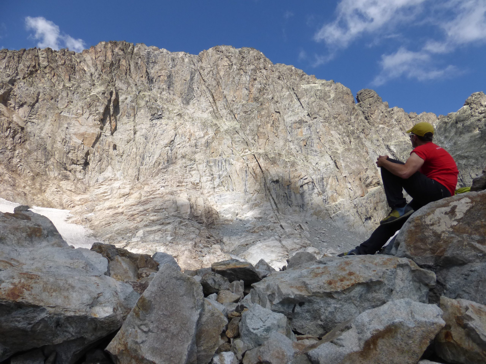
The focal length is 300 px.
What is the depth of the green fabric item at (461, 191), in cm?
441.0
